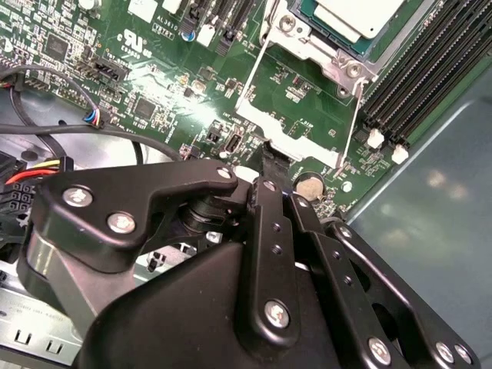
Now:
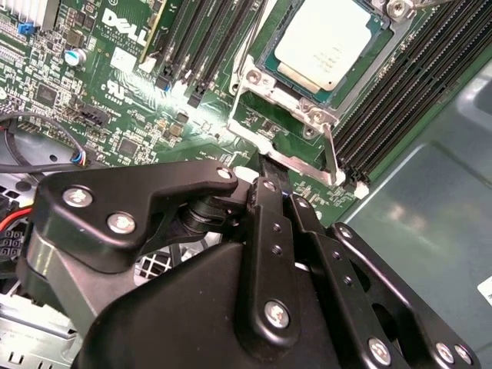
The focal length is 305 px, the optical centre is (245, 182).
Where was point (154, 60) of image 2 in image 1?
[177, 2]
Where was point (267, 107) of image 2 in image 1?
[299, 62]
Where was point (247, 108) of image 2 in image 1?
[277, 62]
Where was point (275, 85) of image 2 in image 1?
[310, 34]
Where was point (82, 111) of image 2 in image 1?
[97, 64]
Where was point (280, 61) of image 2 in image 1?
[317, 4]
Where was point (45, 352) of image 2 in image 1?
[55, 330]
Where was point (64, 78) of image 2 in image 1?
[76, 27]
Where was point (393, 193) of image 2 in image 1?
[432, 159]
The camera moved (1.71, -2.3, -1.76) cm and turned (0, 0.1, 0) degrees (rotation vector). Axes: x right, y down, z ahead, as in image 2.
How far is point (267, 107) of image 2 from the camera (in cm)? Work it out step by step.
In image 1: (299, 62)
Lens distortion: small
Corrected for the turn = (299, 62) rotated by (0, -0.1, 0) degrees = (298, 62)
Parallax in y = 62 − 107 = -45 px
Pixels from centre = 62 − 182 = -120 px
Depth = (focal length × move down − pixels from centre × move ahead) / parallax = (305 × (-2.3) − (-120) × (-1.76)) / (-45) = (-701.5 − 211.2) / (-45) = -912.7 / (-45) = 20.3 cm
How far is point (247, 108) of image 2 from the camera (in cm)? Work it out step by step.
In image 1: (277, 62)
Lens distortion: small
Corrected for the turn = (277, 62) rotated by (0, -0.1, 0) degrees = (276, 62)
Parallax in y = 62 − 108 = -46 px
Pixels from centre = 62 − 182 = -120 px
Depth = (focal length × move down − pixels from centre × move ahead) / parallax = (305 × (-2.3) − (-120) × (-1.76)) / (-46) = (-701.5 − 211.2) / (-46) = -912.7 / (-46) = 19.8 cm
